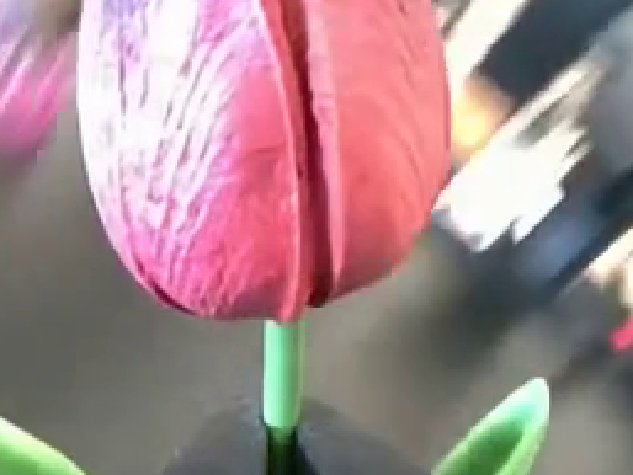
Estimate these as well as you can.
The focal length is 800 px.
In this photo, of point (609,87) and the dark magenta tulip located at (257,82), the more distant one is point (609,87).
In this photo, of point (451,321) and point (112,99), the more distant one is point (451,321).
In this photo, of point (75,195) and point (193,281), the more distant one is point (75,195).
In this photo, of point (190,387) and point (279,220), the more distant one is point (190,387).
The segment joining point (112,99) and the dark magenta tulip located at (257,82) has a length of 1.9 cm.
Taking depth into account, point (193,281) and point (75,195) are 37.8 cm apart.
